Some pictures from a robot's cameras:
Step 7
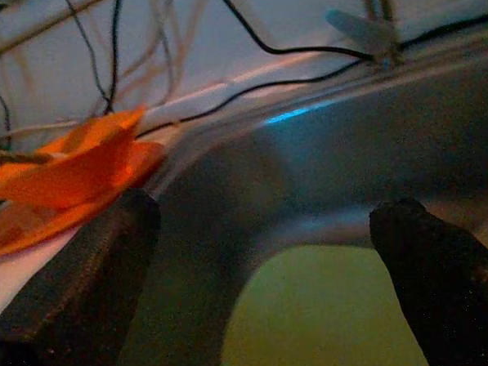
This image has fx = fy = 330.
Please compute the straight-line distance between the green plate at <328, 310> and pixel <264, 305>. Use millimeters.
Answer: ~69 millimetres
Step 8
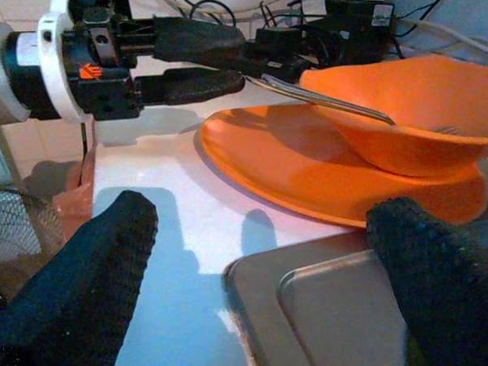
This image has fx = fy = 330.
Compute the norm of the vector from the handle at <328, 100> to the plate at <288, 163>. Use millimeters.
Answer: Approximately 60 millimetres.
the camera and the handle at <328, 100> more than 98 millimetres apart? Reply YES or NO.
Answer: YES
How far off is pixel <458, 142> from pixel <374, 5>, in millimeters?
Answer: They're about 495 millimetres apart.
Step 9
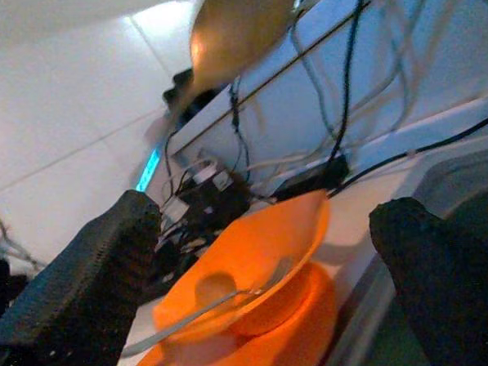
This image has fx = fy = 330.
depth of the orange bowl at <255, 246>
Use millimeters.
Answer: 375 millimetres or so.
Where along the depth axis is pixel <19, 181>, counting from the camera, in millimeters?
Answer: Roughly 709 millimetres.
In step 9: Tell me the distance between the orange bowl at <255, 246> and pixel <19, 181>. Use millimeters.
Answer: It's about 608 millimetres.
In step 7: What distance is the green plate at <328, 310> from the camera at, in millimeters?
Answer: It's roughly 310 millimetres from the lens.
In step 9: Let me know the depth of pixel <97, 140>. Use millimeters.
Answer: Pixel <97, 140> sits about 799 millimetres away.
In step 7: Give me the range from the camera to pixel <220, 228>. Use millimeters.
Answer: It's 372 millimetres away.
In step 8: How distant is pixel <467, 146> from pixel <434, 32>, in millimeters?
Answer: Somewhere around 465 millimetres.
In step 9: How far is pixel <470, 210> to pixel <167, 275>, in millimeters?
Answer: Roughly 448 millimetres in a straight line.
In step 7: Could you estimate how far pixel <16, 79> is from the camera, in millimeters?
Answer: Somewhere near 529 millimetres.
